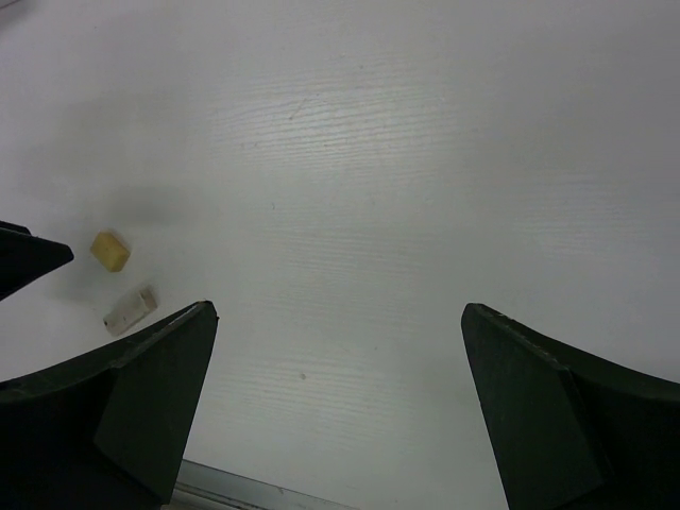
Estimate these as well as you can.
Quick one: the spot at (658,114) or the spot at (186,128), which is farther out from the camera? spot at (186,128)
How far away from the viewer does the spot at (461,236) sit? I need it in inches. 10.7
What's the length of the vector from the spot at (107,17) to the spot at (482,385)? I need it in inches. 17.6
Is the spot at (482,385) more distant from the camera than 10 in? No
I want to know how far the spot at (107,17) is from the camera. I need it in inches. 15.1
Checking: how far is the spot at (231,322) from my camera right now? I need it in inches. 13.4
